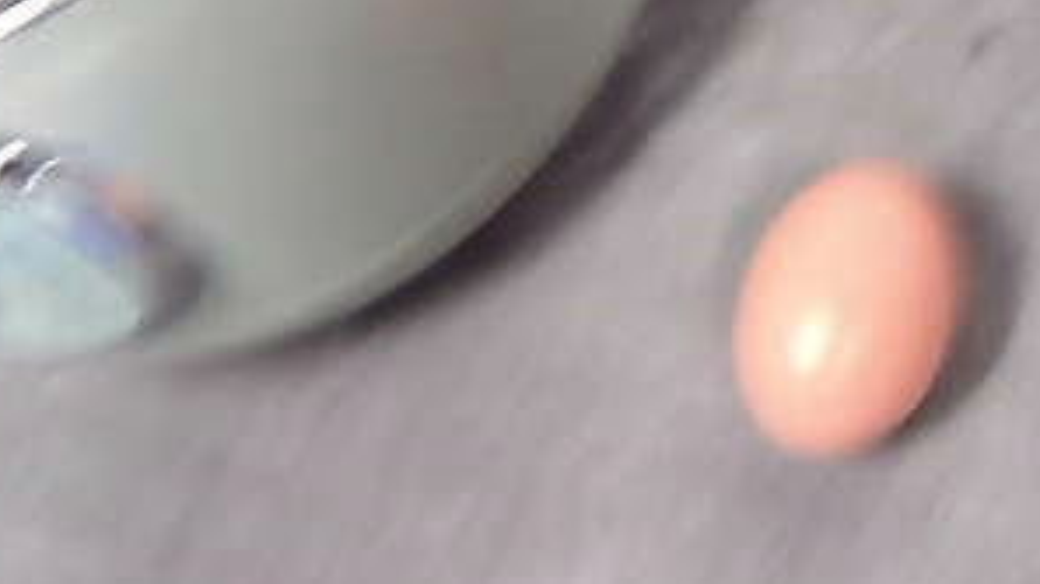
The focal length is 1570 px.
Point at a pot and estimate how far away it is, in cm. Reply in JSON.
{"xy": [162, 71], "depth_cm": 28.8}
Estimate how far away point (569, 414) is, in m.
0.367
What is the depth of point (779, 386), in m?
0.315
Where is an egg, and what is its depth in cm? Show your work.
Location: (856, 309)
Opposite edges: (801, 453), (899, 161)
Size in pixels = sqrt((899 - 801)^2 + (453 - 161)^2) = 308 px
Physical size ≈ 6.2 cm
Distance from the camera = focal length * physical size / size in pixels = 1570 * 6.2 / 308 = 31.6 cm
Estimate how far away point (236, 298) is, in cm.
34.8
